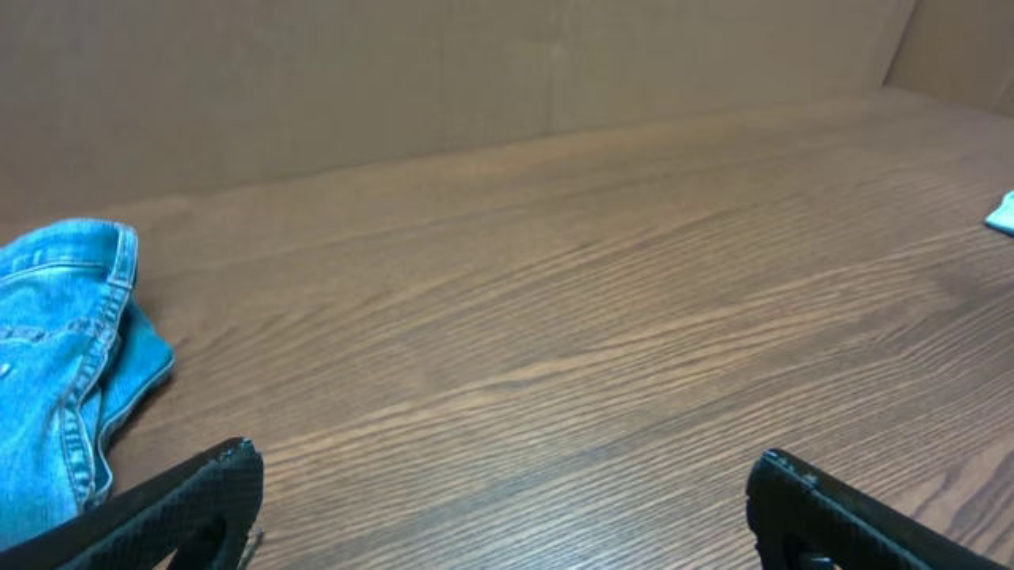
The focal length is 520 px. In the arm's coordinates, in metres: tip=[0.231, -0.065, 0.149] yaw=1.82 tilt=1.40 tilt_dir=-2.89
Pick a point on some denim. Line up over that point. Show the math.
Denim: pixel (86, 357)
Spot straight below the gripper: below the image
Error right in the image ≈ -0.231 m
Error up in the image ≈ 0.146 m
Image right, in the arm's axes = (cos(yaw), sin(yaw)) = (cos(1.82), sin(1.82)) = (-0.247, 0.969)
Image up, in the arm's axes = (-sin(yaw), cos(yaw)) = (-0.969, -0.247)
Move = error right * image right + error up * image up = -0.231 * (-0.247, 0.969) + 0.146 * (-0.969, -0.247) = (-0.084, -0.260) m
New position = tip + move = (0.231, -0.065) + (-0.084, -0.260) = (0.147, -0.325) m
Length of the move = sqrt((-0.084)^2 + (-0.260)^2) = 0.273 m
Lined up before the move (within 0.02 m)? 0.273 >= 0.02, so no
